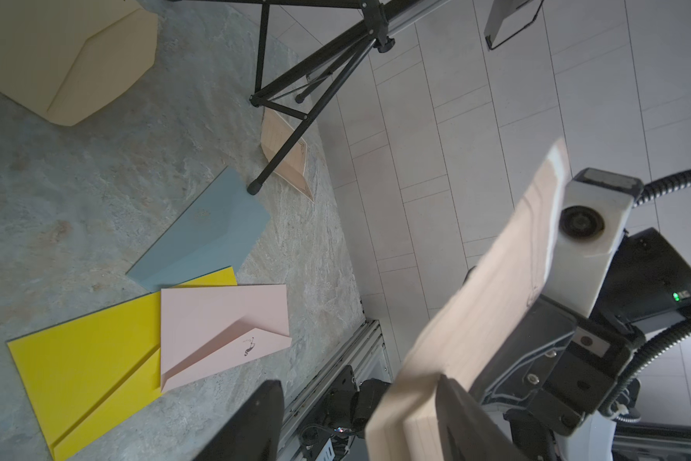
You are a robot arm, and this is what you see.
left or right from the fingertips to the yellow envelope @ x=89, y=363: Left
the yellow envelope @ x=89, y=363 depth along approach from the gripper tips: 0.113 m
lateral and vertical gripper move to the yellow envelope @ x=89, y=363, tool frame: Left: 0.267 m, down: 0.126 m
